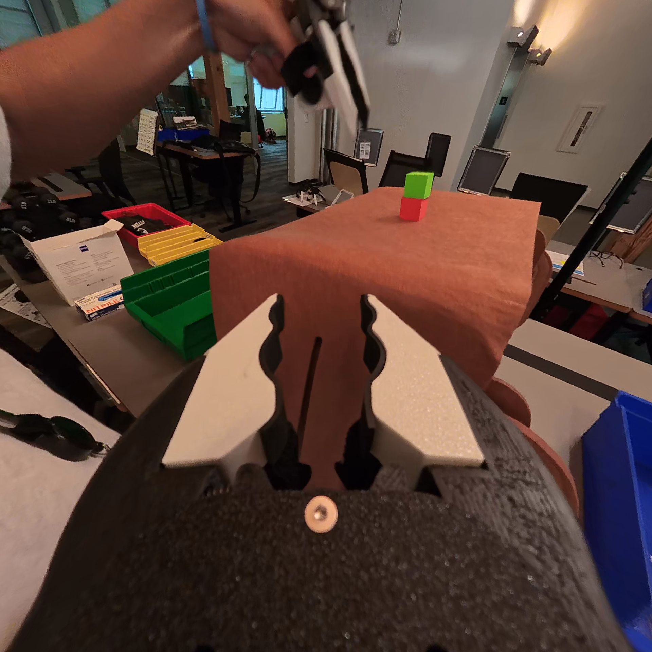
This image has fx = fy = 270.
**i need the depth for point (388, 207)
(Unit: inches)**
15.4 in

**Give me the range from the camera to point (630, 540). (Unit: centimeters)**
27.6 cm

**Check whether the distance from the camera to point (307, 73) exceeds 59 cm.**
no

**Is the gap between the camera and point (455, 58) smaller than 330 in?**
yes

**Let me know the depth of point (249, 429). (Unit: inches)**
2.7 in

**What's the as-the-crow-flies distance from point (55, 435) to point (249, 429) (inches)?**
9.1 in

